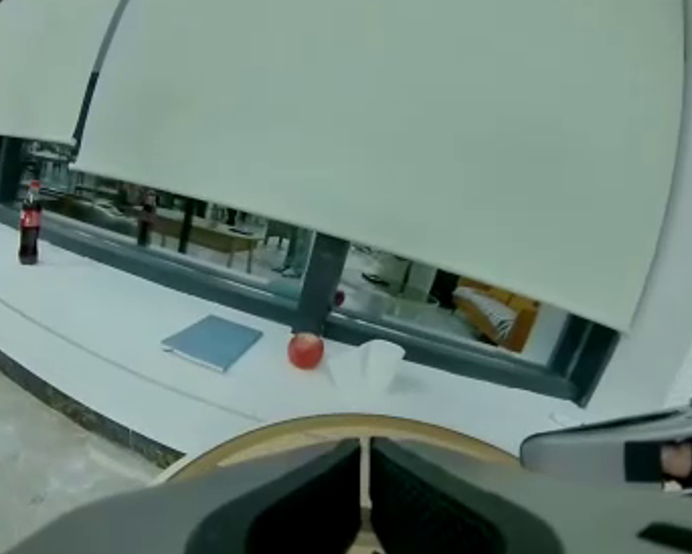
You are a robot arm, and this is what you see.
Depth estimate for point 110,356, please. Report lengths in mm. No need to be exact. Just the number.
509
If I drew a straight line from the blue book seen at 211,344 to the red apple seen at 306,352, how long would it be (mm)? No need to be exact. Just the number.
209
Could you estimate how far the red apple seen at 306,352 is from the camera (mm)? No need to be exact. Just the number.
638
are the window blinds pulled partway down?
yes, they are
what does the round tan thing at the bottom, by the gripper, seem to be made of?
looks like wood
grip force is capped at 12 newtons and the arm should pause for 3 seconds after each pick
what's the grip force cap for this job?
12 newtons
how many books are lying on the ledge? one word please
one
